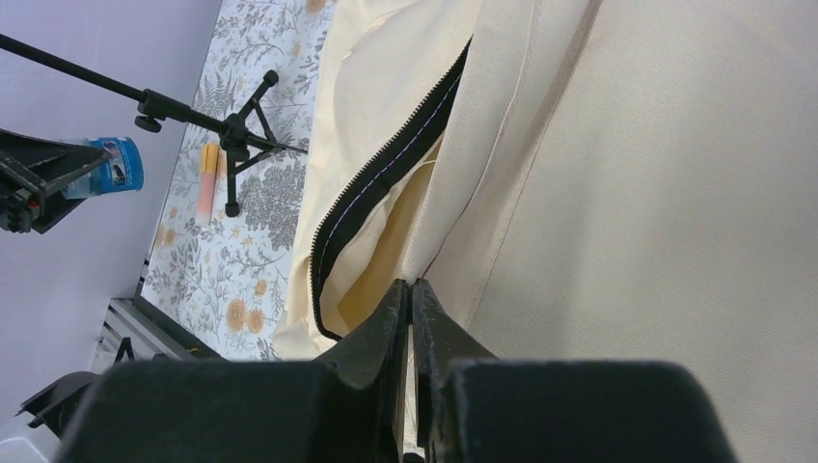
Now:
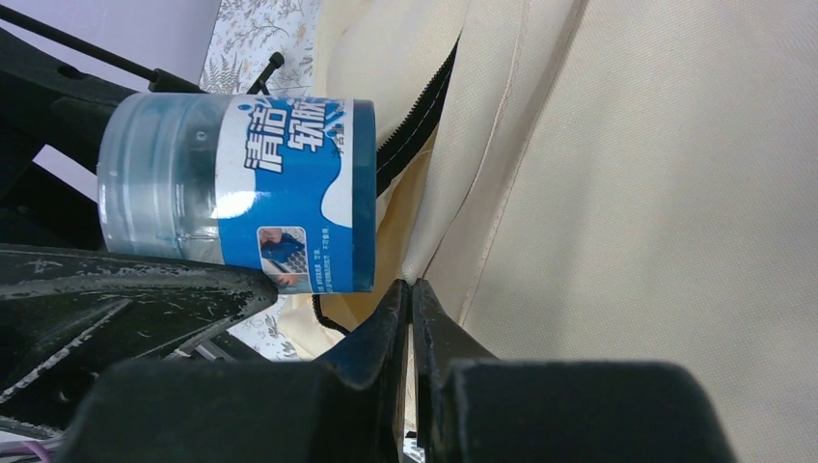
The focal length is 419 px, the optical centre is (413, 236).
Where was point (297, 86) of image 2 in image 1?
[291, 104]
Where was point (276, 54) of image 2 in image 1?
[270, 72]
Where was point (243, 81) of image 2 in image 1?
[237, 99]
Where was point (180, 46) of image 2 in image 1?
[176, 63]
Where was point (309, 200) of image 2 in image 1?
moved
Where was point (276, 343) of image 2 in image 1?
hidden
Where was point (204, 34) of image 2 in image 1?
[200, 51]
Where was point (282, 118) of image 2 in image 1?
moved
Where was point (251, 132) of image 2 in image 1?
moved
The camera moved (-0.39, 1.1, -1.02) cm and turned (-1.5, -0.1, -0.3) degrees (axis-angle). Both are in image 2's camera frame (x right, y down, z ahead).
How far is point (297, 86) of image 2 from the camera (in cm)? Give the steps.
In image 1: (291, 104)
Lens distortion: small
Without the rotation = (291, 104) rotated by (1.5, 0.1, 0.3) degrees = (291, 91)
Disparity in x = 291 − 297 = -6 px, too small to triangulate
Depth by eye ≈ 51.8 cm
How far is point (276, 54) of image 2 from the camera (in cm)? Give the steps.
In image 1: (270, 72)
Lens distortion: small
Without the rotation = (270, 72) rotated by (1.5, 0.1, 0.3) degrees = (270, 59)
Disparity in x = 270 − 276 = -6 px, too small to triangulate
Depth by eye ≈ 53.1 cm
